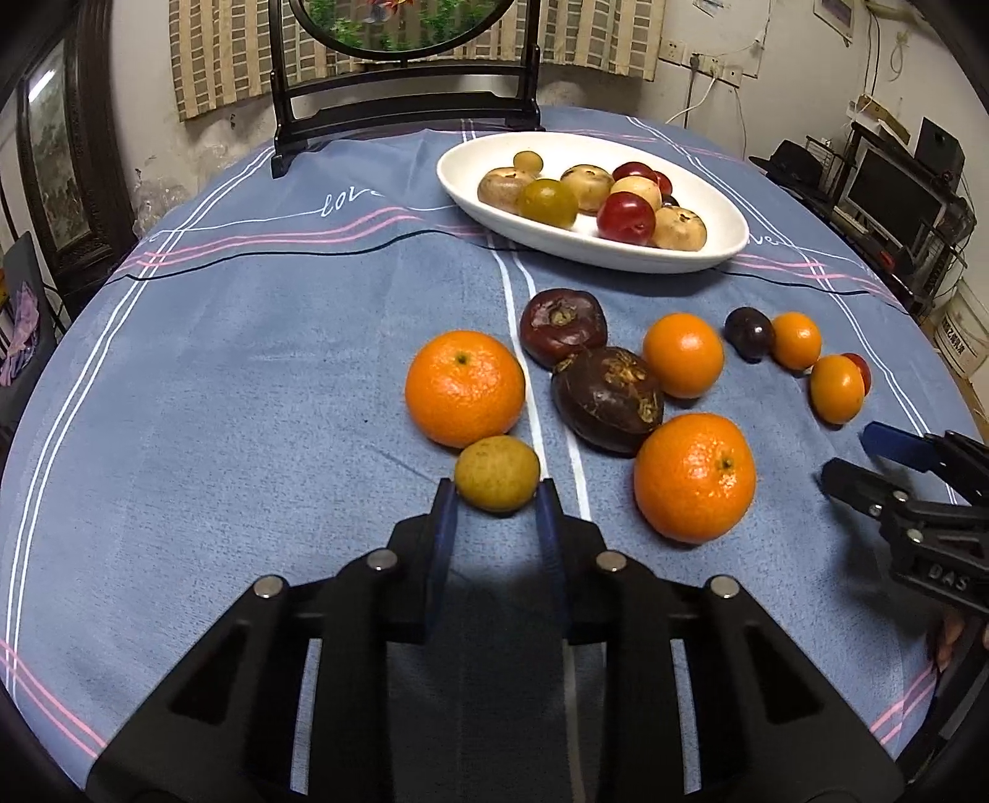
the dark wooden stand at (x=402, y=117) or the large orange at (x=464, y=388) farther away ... The dark wooden stand.
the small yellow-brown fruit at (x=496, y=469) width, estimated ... 2.7 centimetres.
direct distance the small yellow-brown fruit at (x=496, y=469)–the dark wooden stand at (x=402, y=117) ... 51.1 centimetres.
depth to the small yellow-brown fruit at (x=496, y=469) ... 11.5 centimetres.
